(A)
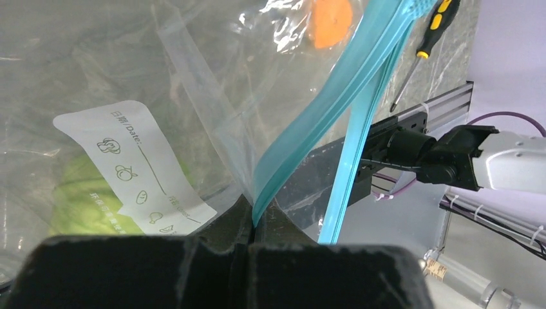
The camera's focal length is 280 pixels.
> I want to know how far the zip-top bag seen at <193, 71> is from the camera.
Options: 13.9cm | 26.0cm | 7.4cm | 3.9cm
26.0cm
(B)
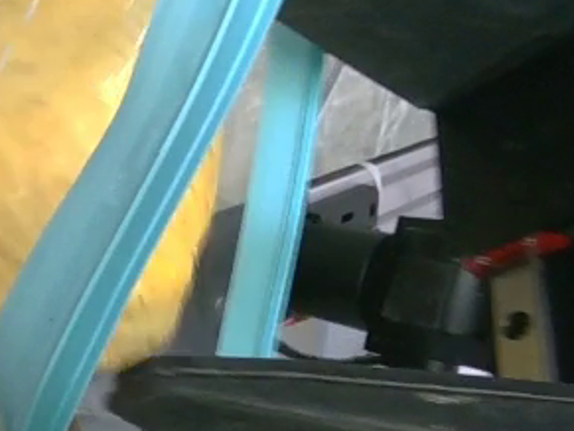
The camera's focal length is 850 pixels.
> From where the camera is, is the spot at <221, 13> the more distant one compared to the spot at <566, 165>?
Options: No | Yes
No
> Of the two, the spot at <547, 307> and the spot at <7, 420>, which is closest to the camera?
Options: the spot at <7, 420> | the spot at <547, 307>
the spot at <7, 420>
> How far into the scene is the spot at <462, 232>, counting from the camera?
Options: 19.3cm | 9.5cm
19.3cm
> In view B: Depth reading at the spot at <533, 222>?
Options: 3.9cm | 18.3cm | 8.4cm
18.3cm
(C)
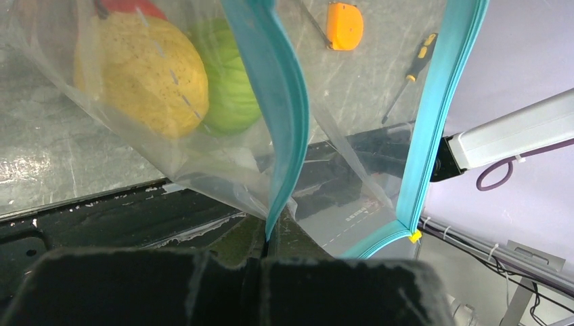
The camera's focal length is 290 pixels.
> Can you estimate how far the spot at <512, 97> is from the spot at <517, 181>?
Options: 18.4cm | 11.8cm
18.4cm
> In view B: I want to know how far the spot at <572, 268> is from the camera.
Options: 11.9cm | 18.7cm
18.7cm
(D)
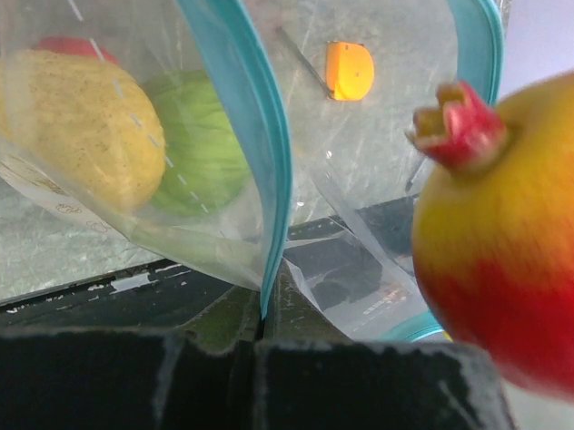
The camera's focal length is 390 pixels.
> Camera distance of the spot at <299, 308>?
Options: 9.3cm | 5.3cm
9.3cm
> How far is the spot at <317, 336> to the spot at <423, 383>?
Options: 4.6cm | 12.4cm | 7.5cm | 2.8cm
4.6cm
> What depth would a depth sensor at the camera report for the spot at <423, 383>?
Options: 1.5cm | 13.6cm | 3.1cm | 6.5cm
3.1cm
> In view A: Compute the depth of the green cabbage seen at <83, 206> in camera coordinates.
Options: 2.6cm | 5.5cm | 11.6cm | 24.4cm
24.4cm
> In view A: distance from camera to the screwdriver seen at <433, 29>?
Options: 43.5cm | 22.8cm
43.5cm
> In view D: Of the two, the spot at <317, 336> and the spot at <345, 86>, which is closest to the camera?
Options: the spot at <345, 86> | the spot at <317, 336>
the spot at <317, 336>
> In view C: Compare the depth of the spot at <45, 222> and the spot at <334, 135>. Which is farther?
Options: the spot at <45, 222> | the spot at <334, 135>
the spot at <334, 135>
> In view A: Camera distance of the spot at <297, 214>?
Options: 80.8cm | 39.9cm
39.9cm
